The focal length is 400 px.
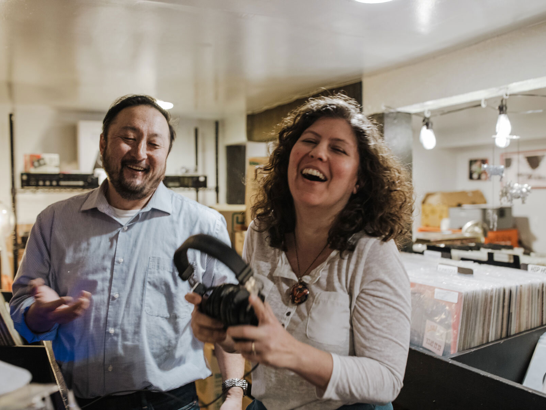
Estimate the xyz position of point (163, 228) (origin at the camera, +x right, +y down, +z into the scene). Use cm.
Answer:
(-39, 8, 141)

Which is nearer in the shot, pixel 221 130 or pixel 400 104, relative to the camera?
pixel 400 104

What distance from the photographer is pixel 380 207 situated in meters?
1.15

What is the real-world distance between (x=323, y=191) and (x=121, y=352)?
809 millimetres

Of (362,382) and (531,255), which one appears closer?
(362,382)

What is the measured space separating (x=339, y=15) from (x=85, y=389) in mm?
2012

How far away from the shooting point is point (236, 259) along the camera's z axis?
0.79 m

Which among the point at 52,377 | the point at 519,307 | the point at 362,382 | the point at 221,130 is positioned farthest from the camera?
the point at 221,130

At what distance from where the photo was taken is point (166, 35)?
2.45 metres

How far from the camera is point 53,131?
17.8 ft

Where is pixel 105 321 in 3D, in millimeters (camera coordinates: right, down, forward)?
(-536, 373, 1268)

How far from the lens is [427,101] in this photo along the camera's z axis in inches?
113

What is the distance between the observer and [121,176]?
53.9 inches

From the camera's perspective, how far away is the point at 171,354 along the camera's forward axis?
4.26 ft

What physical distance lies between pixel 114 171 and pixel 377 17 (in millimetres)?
1584

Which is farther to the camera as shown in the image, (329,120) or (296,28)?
(296,28)

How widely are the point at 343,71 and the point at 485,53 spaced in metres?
1.04

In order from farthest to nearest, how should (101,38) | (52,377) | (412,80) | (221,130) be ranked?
(221,130)
(412,80)
(101,38)
(52,377)

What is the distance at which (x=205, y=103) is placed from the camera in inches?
188

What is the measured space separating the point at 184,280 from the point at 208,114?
504 cm

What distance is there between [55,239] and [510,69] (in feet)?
8.34

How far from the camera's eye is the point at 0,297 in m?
1.78

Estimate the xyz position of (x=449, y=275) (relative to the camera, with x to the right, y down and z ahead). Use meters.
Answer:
(0.97, 0.39, 2.20)
